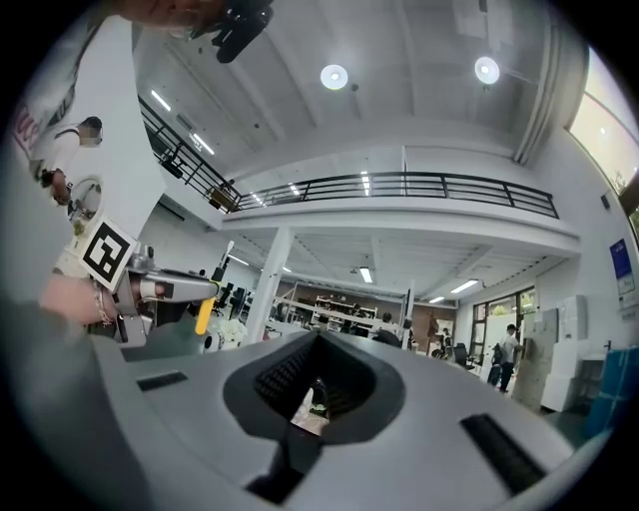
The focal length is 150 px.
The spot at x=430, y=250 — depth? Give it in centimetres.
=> 258.1 cm
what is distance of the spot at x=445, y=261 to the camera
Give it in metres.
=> 2.782 m
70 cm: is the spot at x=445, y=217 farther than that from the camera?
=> yes
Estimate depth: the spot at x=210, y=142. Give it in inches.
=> 184.4 in
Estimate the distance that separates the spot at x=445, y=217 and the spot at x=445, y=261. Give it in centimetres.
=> 167.5 cm
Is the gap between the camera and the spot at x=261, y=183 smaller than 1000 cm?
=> yes
